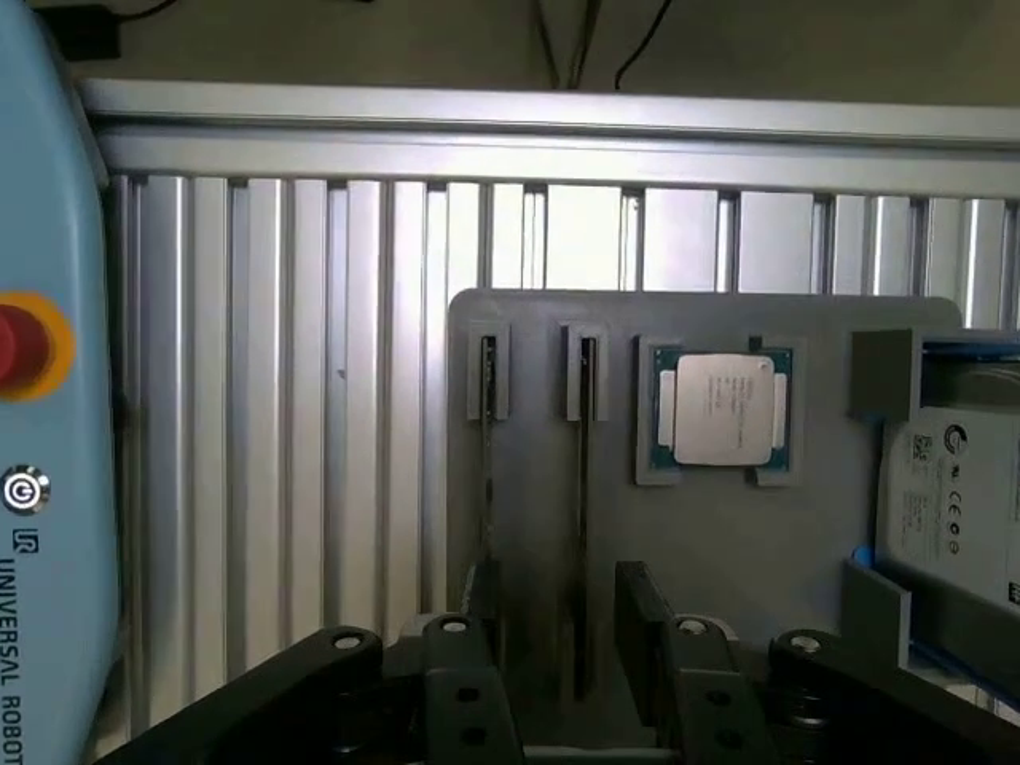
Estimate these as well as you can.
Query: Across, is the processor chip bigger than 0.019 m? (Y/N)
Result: Y
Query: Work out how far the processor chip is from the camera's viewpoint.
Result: 0.236 m
